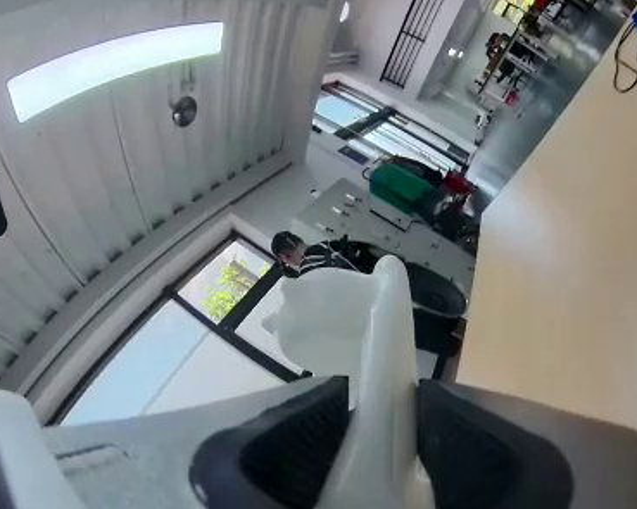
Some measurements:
Prompt: How far are the spot at pixel (244, 226) and the spot at pixel (271, 230) from each other in cm? A rough figure will do. Reply in plain English.
Response: About 29 cm.

Prompt: Find the distance between the spot at pixel (444, 140) and the spot at pixel (323, 194). (in cm) A rough figure will do. Reply in plain English.
Response: Roughly 410 cm in a straight line.

Prompt: Give me the range from the camera to the spot at pixel (244, 226). (in cm) A rough figure will do. Reply in plain English.
Response: Maybe 267 cm.

